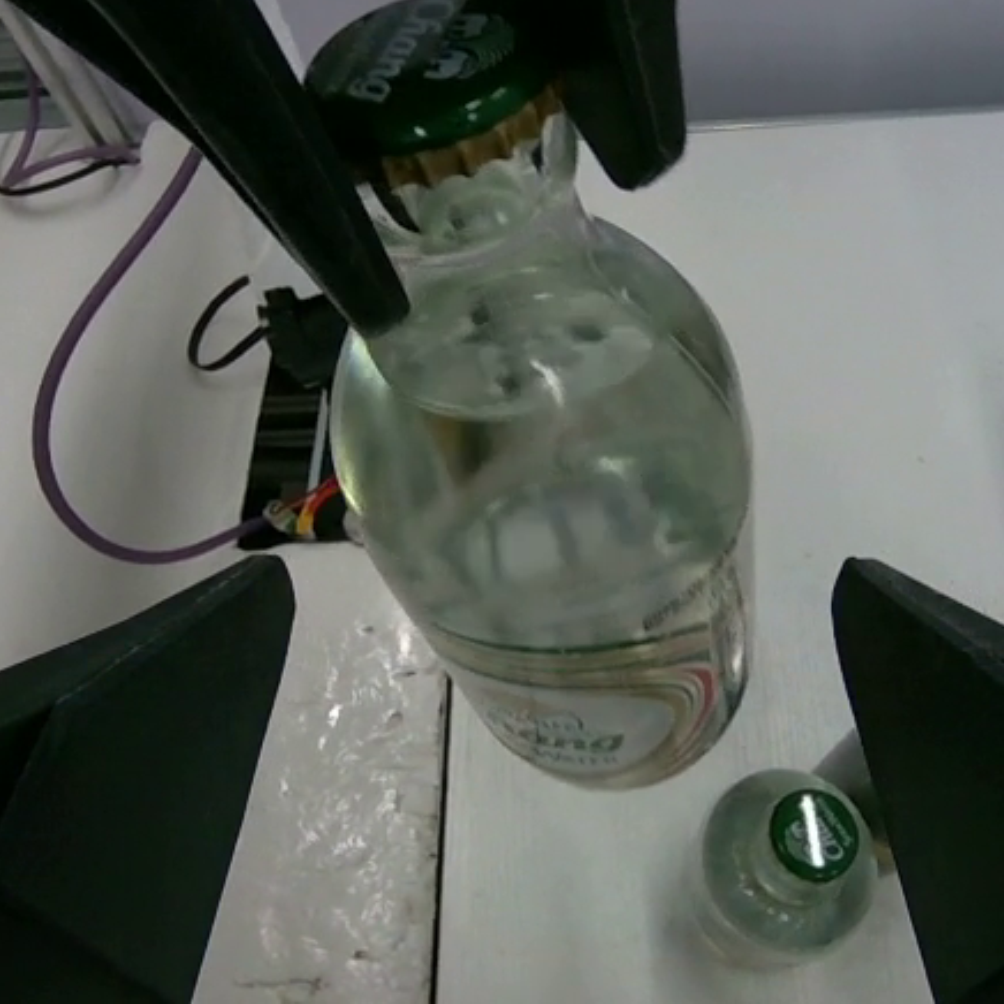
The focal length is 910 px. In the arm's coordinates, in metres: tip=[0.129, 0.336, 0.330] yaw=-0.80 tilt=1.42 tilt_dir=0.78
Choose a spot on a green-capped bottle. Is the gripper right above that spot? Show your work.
Green-capped bottle: at (544, 445)
Spot straight below the gripper: (558, 575)
Error right in the picture ≈ 0.001 m
Error up in the picture ≈ -0.006 m (measured parallel to the ground, though from here the point appears above the landing spot)
Picture right, in the arm's axes = (cos(yaw), sin(yaw)) = (cos(-0.80), sin(-0.80)) = (0.697, -0.717)
Picture up, in the arm's axes = (-sin(yaw), cos(yaw)) = (0.717, 0.697)
Move = error right × picture right + error up × picture up = 0.001 × (0.697, -0.717) + (-0.006) × (0.717, 0.697) = (-0.004, -0.005) m
New position = tip + move = (0.129, 0.336) + (-0.004, -0.005) = (0.125, 0.331) m
Length of the move = √((-0.004)² + (-0.005)²) = 0.006 m
Lined up (within 0.02 m)? 0.006 < 0.02, so yes
